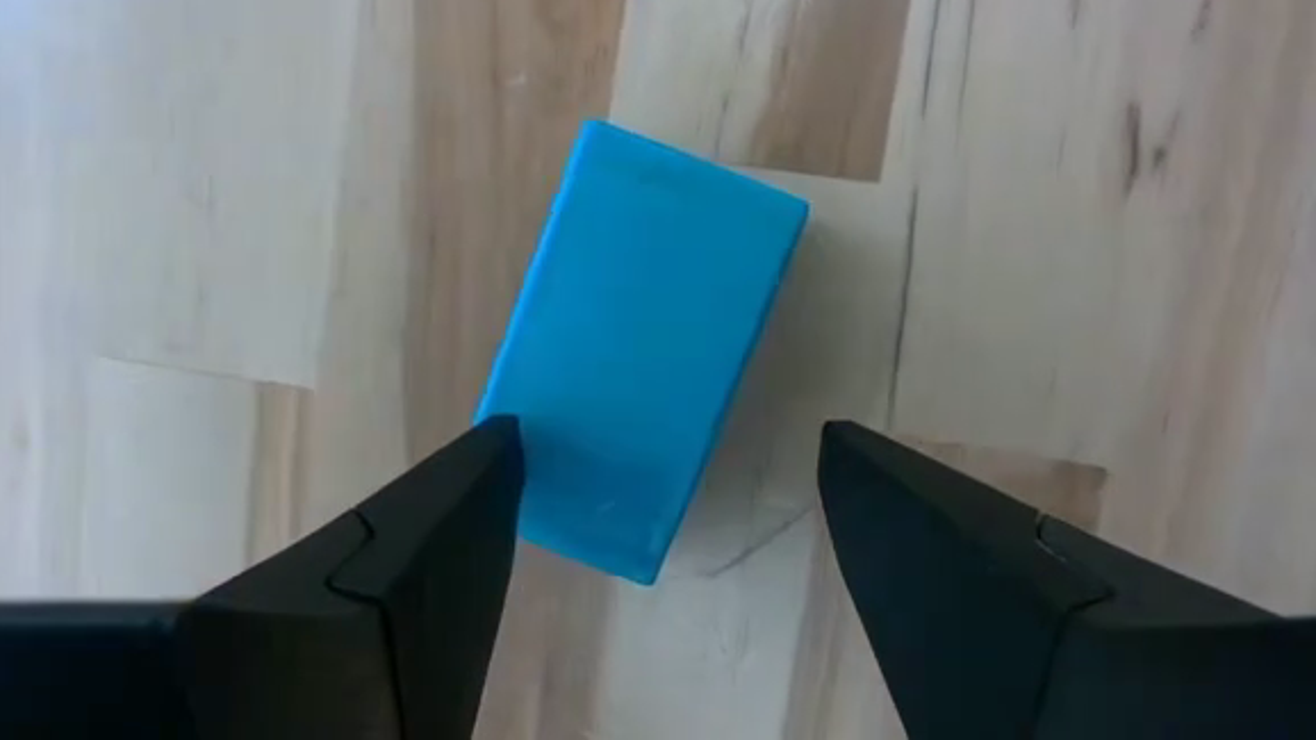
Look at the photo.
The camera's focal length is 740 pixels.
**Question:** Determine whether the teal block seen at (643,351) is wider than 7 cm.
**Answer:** no

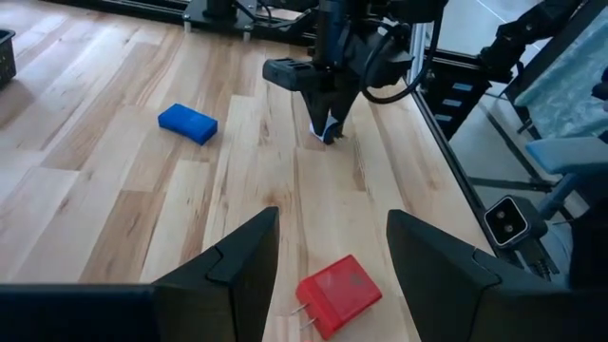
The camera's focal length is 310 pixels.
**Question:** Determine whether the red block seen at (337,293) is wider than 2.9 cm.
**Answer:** yes

